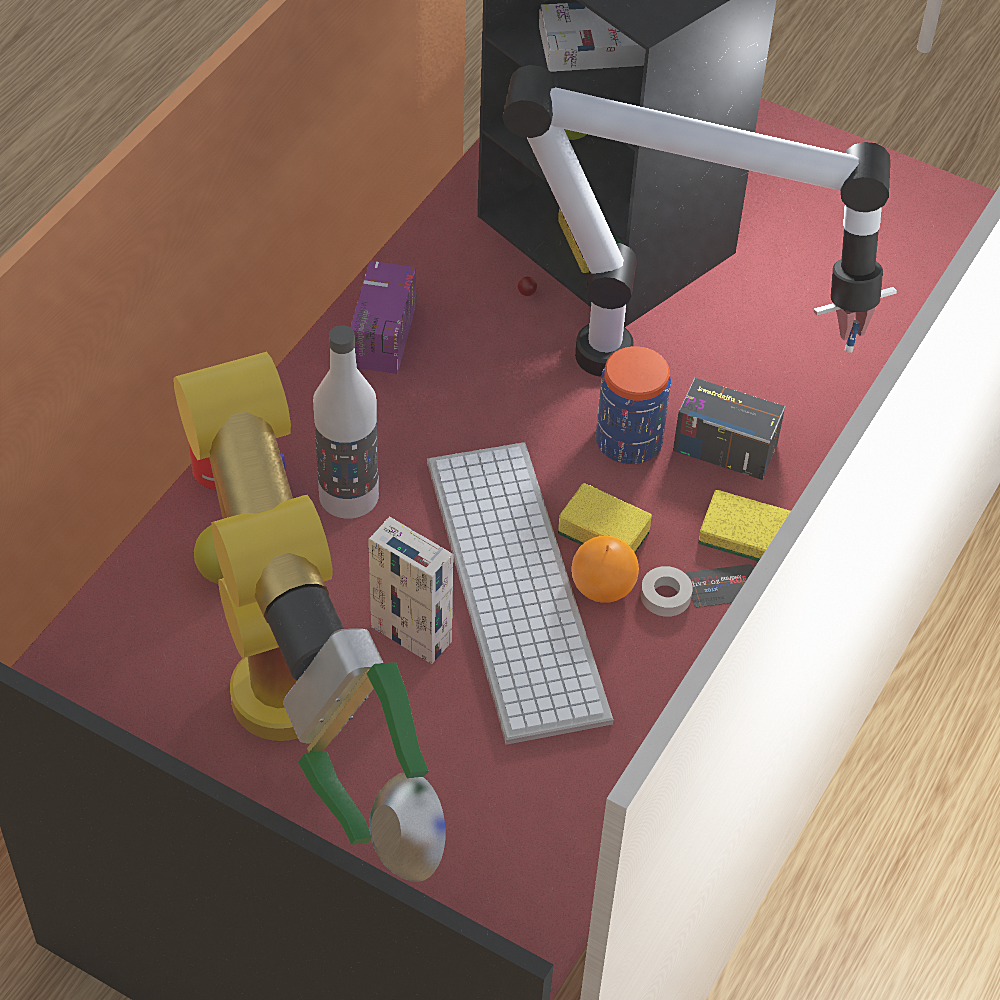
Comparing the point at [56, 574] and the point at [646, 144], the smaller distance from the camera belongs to the point at [646, 144].
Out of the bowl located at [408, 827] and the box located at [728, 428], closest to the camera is the bowl.
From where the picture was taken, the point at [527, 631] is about 2.59 m away.
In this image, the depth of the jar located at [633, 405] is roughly 2.68 m.
